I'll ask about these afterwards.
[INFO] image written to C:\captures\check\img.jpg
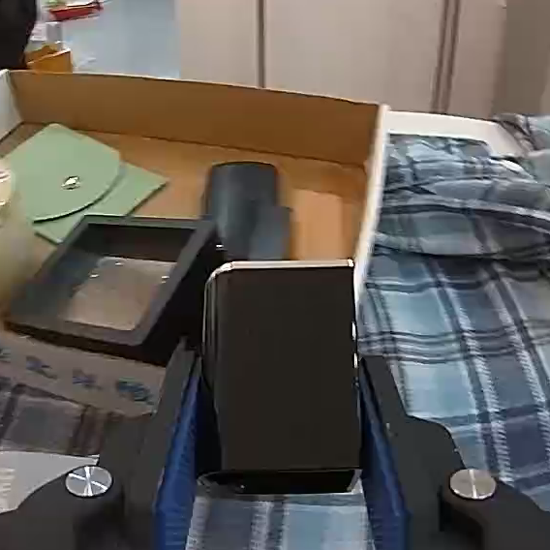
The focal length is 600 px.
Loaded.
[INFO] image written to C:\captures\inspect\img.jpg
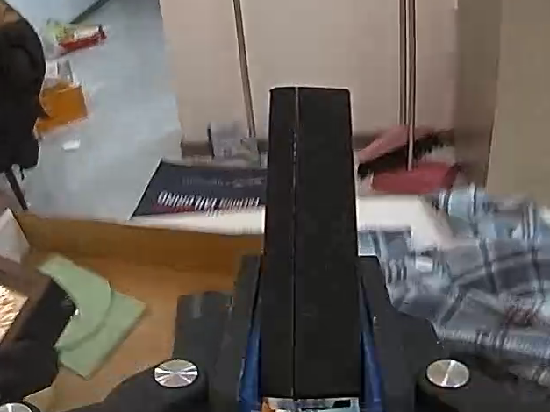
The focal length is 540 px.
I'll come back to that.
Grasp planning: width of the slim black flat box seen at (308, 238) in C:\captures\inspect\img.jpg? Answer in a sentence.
The slim black flat box seen at (308, 238) in C:\captures\inspect\img.jpg measures 1.9 cm across.
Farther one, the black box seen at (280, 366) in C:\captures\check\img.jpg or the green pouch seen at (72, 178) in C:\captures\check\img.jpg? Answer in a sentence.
Ranking the black box seen at (280, 366) in C:\captures\check\img.jpg and the green pouch seen at (72, 178) in C:\captures\check\img.jpg by depth, the farther comes out as the green pouch.
